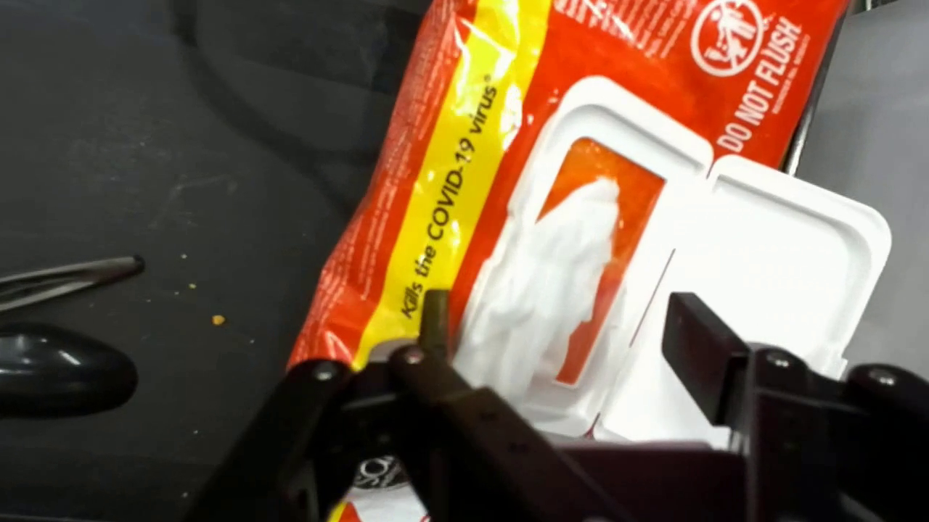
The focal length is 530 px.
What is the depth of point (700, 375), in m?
0.143
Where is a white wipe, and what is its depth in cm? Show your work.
Location: (533, 294)
Edge pixels: (484, 263), (594, 302)
Apparent size = sqrt((594 - 484)^2 + (302 - 263)^2) = 117 px
Actual size ≈ 3.8 cm
Distance = focal length * actual size / apparent size = 530 * 3.8 / 117 = 17.2 cm
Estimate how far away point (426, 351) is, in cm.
12.2
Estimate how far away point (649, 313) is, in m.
0.179
